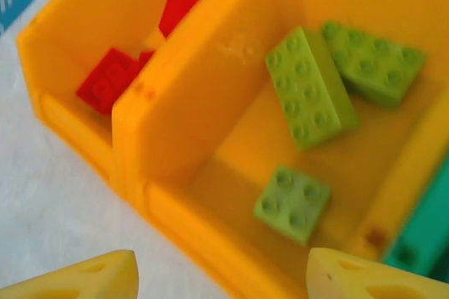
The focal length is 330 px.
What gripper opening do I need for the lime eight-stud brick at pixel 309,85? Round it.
About 0.04 m.
